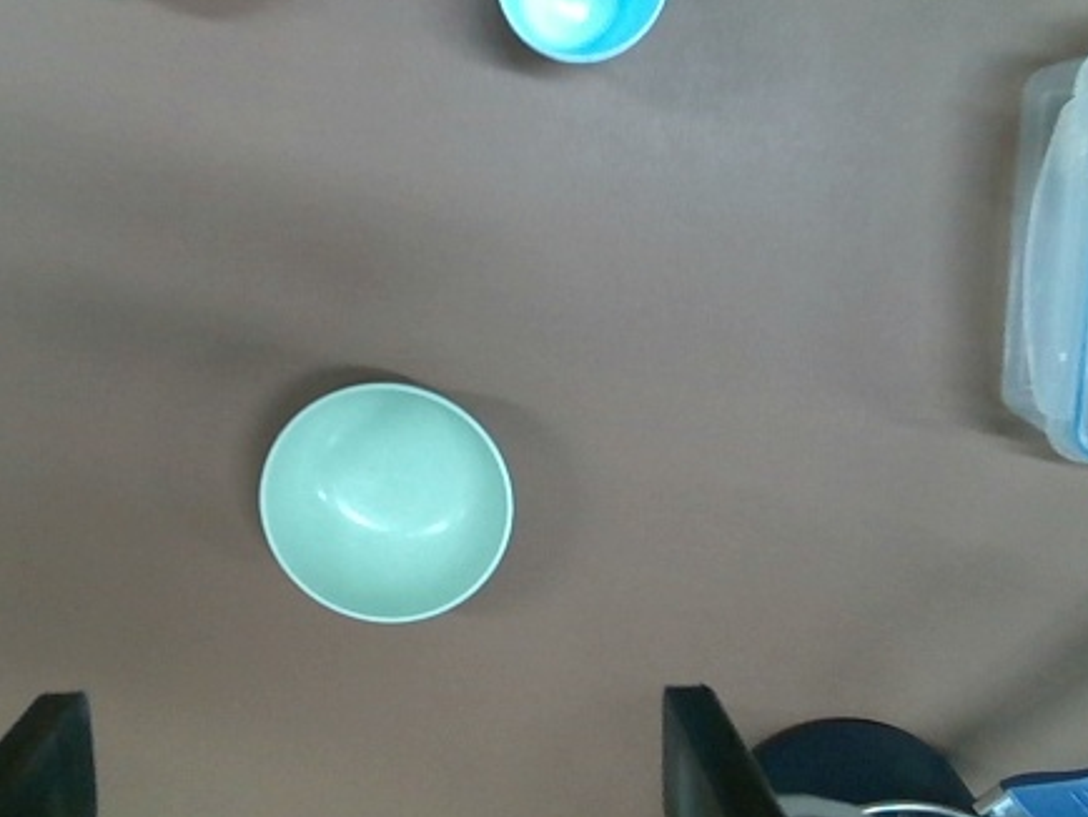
In camera coordinates, the green bowl has a depth of fifty-six centimetres.
The green bowl is roughly fourteen centimetres across.
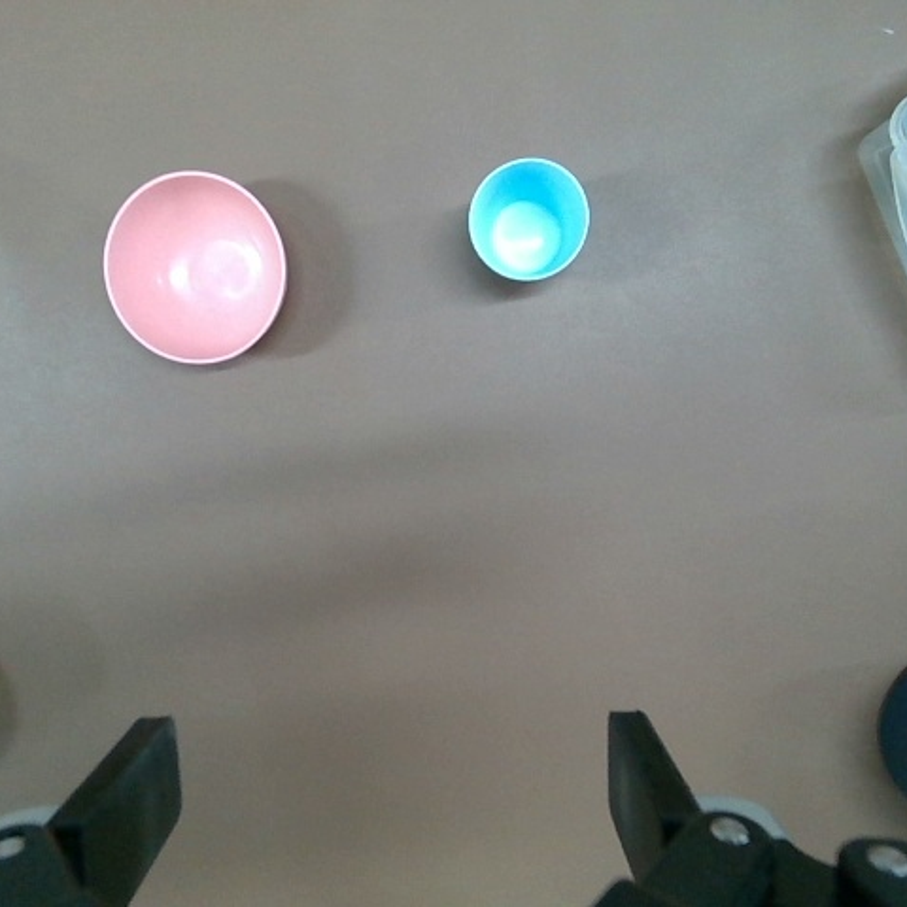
In camera coordinates, the blue bowl at (530, 216) has a depth of fifty-four centimetres.
The blue bowl at (530, 216) is roughly eight centimetres across.
